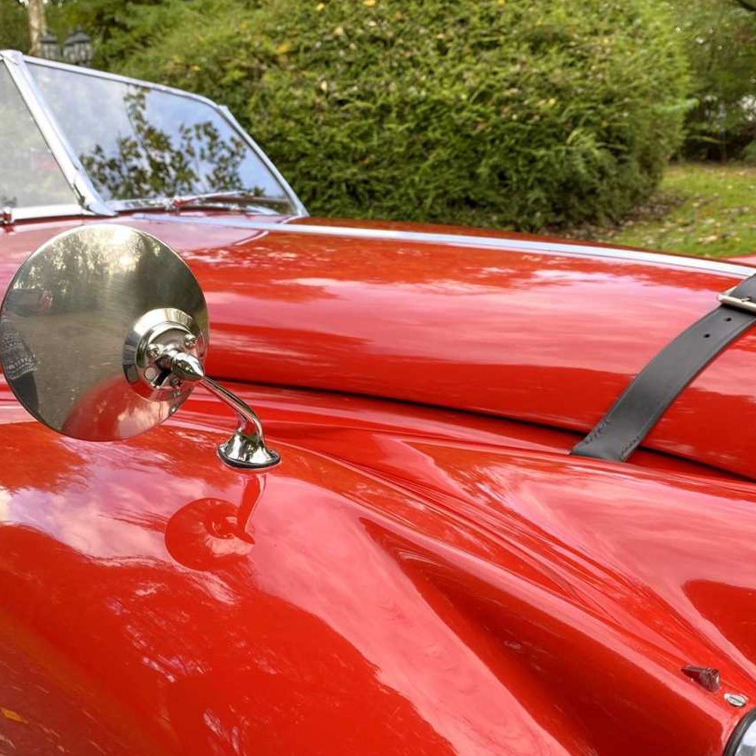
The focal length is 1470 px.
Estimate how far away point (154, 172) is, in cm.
149.1
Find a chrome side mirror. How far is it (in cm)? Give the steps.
Location: (112, 341)
Opposite edges: (20, 267), (273, 465)
Size in the image = sqrt((273 - 20)**2 + (465 - 267)**2) = 321 px
Real size ~ 17.8 cm
Depth = focal length * real size / size in the image = 1470 * 17.8 / 321 = 81.5 cm
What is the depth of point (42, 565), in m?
0.832
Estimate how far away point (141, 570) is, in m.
0.812
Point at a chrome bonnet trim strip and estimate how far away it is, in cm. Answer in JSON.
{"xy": [590, 253], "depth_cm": 123.7}
